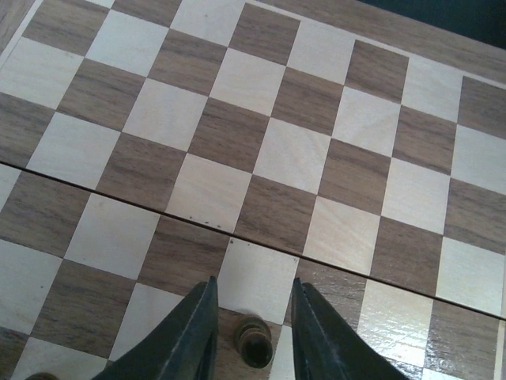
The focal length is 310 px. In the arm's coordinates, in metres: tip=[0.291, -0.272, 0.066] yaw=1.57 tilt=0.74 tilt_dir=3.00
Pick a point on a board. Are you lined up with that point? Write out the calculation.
Board: at (277, 151)
Where the gripper would land if it went straight down: (247, 295)
Gap right in the image ≈ 0.013 m
Gap up in the image ≈ 0.063 m
Image right, in the arm's axes = (cos(yaw), sin(yaw)) = (cos(1.57), sin(1.57)) = (0.001, 1.000)
Image up, in the arm's axes = (-sin(yaw), cos(yaw)) = (-1.000, 0.001)
Move = gap right · image right + gap up · image up = 0.013 · (0.001, 1.000) + 0.063 · (-1.000, 0.001) = (-0.063, 0.013) m
Target = tip + move = (0.291, -0.272) + (-0.063, 0.013) = (0.228, -0.259) m
Distance to move = √((-0.063)² + 0.013²) = 0.064 m
Lined up (within 0.02 m)? 0.064 ≥ 0.02, so no
